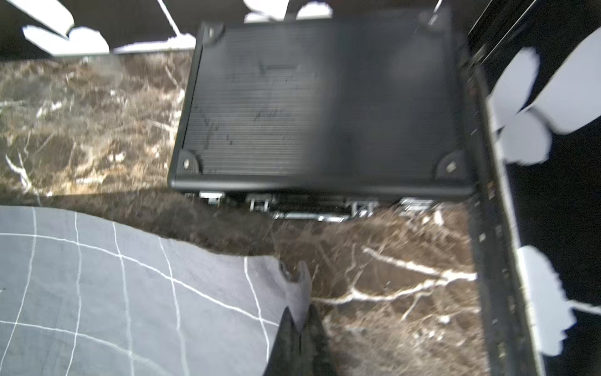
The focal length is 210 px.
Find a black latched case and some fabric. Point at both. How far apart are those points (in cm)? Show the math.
Black latched case: at (324, 106), depth ≈ 22.7 cm
Fabric: at (72, 319), depth ≈ 23.5 cm
Offset in the image plane ≈ 35.7 cm
Depth offset = 23.5 - 22.7 = 0.8 cm
Distance = √(offset in the image plane² + depth offset²) = √(35.7² + 0.8²) = 35.7 cm
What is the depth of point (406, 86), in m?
0.223
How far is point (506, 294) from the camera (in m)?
0.240
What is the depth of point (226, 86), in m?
0.245
